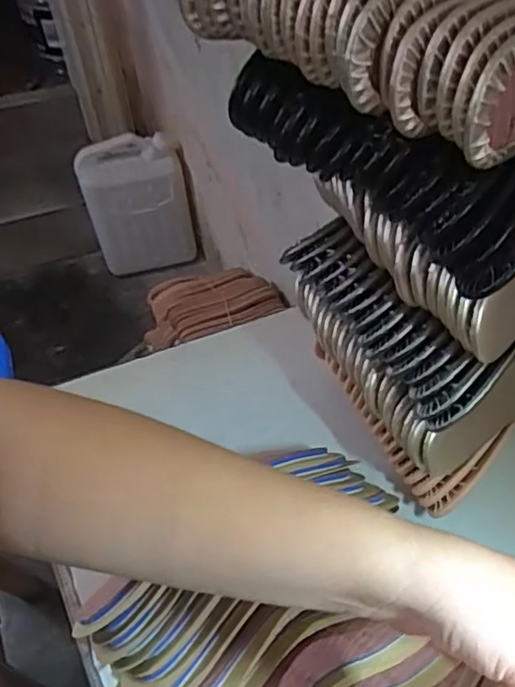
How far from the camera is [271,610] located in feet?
1.368

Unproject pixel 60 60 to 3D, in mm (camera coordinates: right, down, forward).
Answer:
(-522, -750, 1977)

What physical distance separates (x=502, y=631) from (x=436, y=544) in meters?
0.046

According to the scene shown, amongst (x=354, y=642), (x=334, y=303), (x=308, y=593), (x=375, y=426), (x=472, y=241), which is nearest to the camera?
(x=308, y=593)

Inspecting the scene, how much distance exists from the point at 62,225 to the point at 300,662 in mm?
1685

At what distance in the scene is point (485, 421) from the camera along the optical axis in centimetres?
46.2

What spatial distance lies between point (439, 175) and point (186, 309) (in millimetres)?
1200

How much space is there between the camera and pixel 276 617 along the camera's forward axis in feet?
1.360

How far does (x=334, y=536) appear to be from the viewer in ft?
0.826

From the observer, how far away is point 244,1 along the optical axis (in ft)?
1.120

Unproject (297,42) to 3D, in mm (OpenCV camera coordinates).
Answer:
(22, -136, 318)

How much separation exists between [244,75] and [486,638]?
33.8 cm

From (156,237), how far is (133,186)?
6.05 inches

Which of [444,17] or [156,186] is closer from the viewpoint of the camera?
[444,17]

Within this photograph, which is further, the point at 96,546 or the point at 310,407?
the point at 310,407

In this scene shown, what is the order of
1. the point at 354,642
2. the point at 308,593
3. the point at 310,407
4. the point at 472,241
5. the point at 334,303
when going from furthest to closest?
the point at 310,407, the point at 334,303, the point at 354,642, the point at 472,241, the point at 308,593

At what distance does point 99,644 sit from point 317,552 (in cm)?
26.1

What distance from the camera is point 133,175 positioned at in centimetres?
171.7

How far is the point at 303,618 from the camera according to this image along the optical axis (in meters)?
0.413

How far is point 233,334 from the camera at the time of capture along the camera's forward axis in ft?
2.235

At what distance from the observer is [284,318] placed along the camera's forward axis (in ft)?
2.225

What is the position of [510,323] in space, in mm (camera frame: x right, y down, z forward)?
(158, -12, 369)
